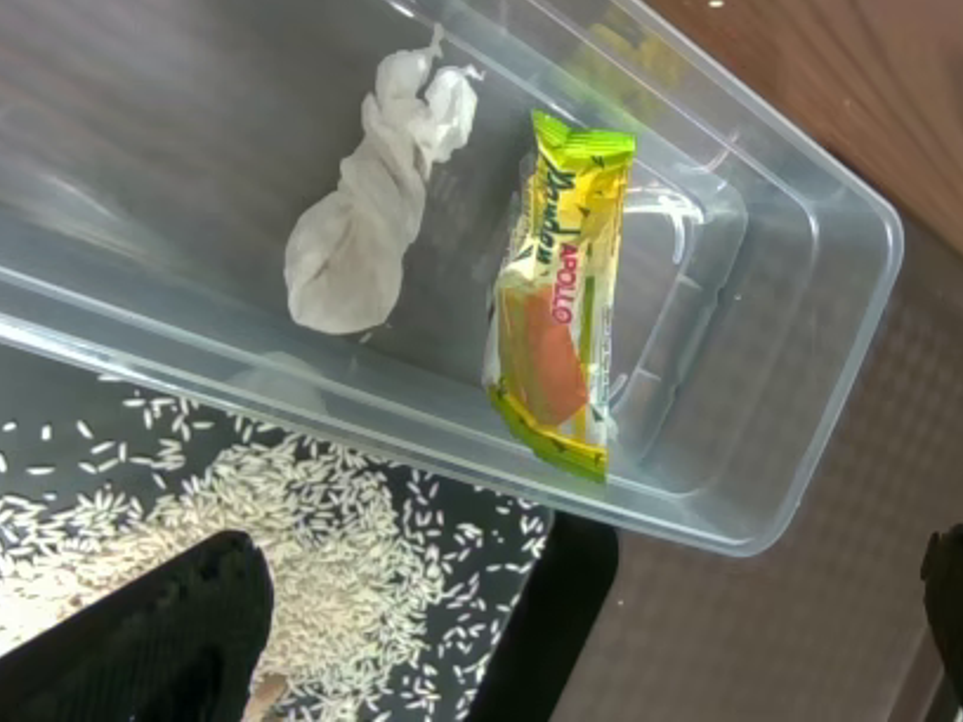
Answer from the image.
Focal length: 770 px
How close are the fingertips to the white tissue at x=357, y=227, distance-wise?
Approximately 7.0 in.

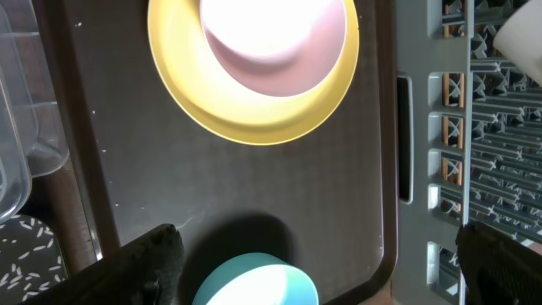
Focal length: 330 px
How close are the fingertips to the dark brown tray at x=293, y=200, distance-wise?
Approximately 9.5 in.

